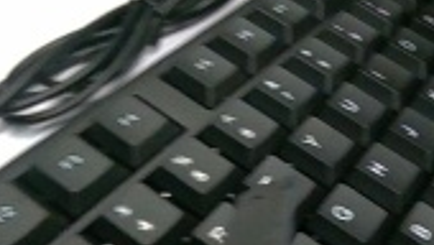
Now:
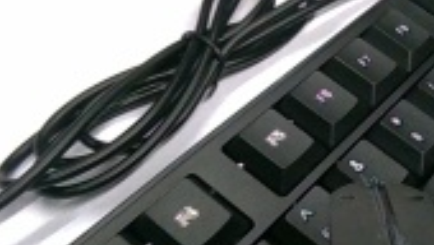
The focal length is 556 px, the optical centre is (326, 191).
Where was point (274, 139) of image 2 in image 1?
[204, 65]
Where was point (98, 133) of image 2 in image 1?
[52, 76]
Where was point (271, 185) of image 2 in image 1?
[201, 101]
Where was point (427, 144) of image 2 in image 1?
[333, 70]
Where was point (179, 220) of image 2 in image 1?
[123, 122]
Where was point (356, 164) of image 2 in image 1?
[272, 84]
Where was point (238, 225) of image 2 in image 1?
[173, 129]
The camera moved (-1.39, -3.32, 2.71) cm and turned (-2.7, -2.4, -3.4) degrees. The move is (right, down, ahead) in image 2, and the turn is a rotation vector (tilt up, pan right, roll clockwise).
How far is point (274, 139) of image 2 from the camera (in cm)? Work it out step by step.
In image 1: (204, 65)
Lens distortion: small
Without the rotation = (204, 65) rotated by (2.7, 2.4, 3.4) degrees = (235, 32)
Shift in y = 32 − 139 = -107 px
Pixels from centre = 32 − 191 = -159 px
Depth = (focal length × move down − pixels from centre × move ahead) / shift = (556 × (-3.32) − (-159) × 2.71) / (-107) = (-1845.92 − (-430.89)) / (-107) = -1415.03 / (-107) = 13.2 cm
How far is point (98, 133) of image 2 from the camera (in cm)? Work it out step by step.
In image 1: (52, 76)
Lens distortion: small
Without the rotation = (52, 76) rotated by (2.7, 2.4, 3.4) degrees = (85, 36)
Shift in y = 36 − 133 = -97 px
Pixels from centre = 36 − 191 = -155 px
Depth = (focal length × move down − pixels from centre × move ahead) / shift = (556 × (-3.32) − (-155) × 2.71) / (-97) = (-1845.92 − (-420.05)) / (-97) = -1425.87 / (-97) = 14.7 cm
